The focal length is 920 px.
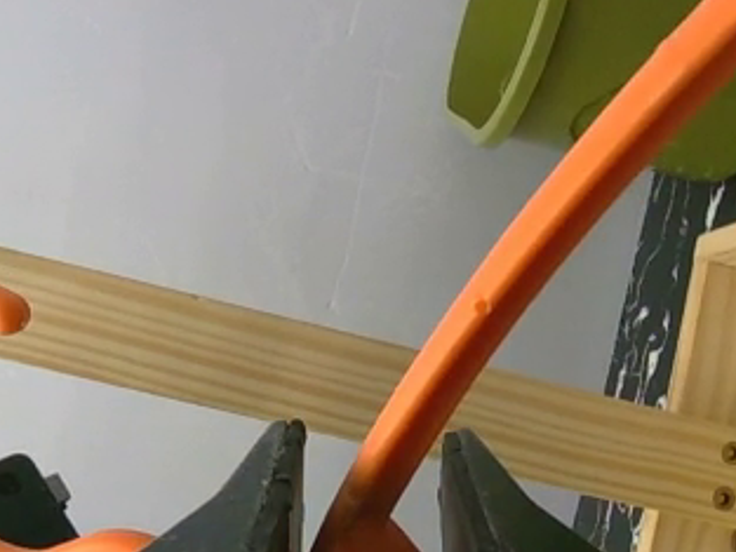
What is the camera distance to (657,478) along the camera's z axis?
0.42 meters

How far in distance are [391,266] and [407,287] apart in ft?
0.07

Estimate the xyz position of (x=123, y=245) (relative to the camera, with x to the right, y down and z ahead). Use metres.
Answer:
(-0.180, -0.022, 0.683)

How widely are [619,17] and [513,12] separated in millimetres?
252

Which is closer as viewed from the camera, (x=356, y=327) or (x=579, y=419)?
(x=579, y=419)

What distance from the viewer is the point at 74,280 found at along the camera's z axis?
1.189 ft

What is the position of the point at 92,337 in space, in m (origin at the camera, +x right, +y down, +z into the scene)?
(-0.109, 0.024, 0.365)

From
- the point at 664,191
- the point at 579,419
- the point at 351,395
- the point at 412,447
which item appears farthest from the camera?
the point at 664,191

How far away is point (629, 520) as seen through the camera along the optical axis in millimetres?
586

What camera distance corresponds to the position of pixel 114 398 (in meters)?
0.67

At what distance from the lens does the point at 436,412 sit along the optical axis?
4.45 inches

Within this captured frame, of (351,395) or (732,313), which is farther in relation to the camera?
(732,313)

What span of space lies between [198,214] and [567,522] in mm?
361

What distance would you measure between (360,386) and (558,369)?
0.35m

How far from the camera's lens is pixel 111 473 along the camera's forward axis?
671 millimetres

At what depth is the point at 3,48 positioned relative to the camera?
682 mm

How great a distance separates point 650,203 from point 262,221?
292 millimetres

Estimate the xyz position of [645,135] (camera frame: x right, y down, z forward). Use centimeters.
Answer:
(2.9, -1.5, 9.6)

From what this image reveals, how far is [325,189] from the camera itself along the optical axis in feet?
2.29

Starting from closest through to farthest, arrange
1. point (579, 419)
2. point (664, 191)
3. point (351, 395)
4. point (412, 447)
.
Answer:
point (412, 447), point (351, 395), point (579, 419), point (664, 191)

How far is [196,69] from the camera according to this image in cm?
69.6

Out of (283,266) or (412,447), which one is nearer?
(412,447)

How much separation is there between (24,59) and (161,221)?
0.504 ft
